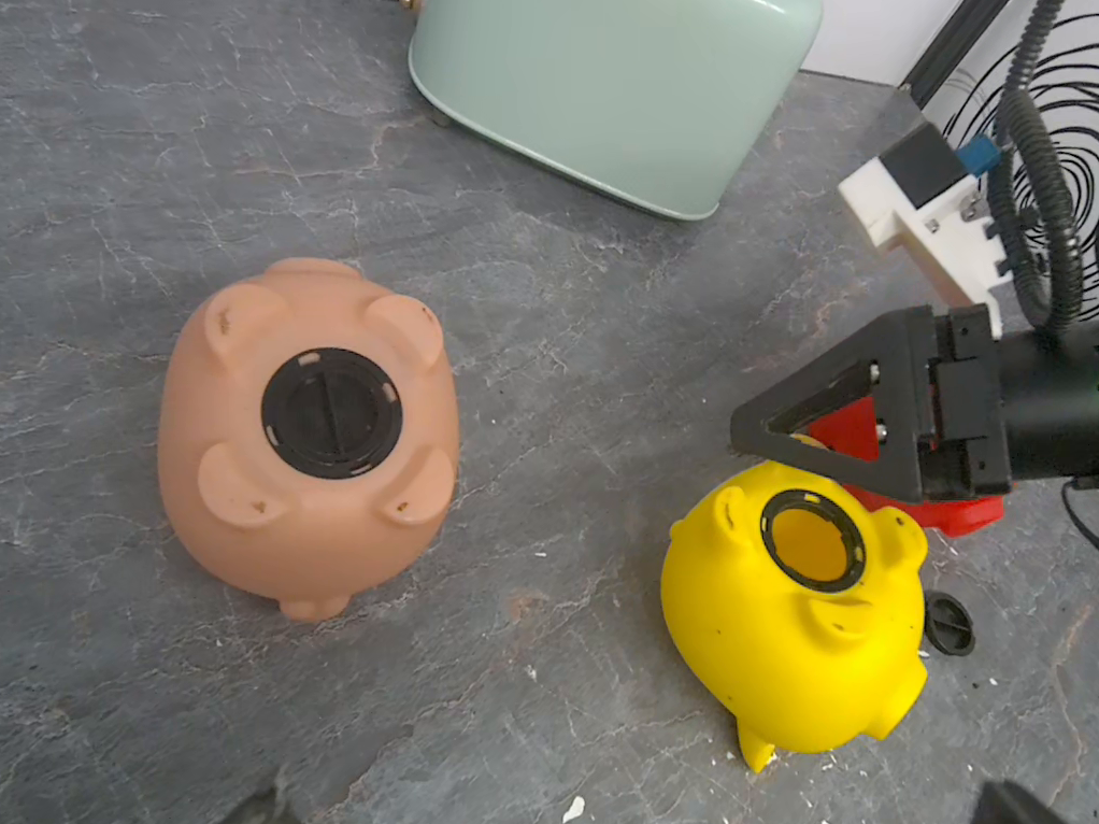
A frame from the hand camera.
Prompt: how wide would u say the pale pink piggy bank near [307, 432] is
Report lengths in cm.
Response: Looks like 9.8cm.

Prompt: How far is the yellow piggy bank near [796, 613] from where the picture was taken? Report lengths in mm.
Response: That's 278mm.

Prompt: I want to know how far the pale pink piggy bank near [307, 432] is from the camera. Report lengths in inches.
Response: It's roughly 9.4in from the lens.

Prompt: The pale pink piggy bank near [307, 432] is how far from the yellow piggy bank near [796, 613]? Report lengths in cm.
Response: 18.7cm

